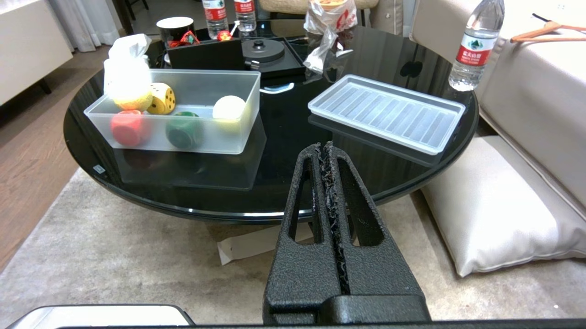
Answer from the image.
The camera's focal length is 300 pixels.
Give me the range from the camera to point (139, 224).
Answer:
Close to 90.9 cm.
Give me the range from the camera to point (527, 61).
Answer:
Close to 86.8 cm.
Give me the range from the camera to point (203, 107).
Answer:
Close to 61.0 cm.
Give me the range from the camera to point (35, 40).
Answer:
Close to 144.9 cm.
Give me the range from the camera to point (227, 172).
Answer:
Close to 47.0 cm.
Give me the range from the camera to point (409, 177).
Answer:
Close to 45.3 cm.
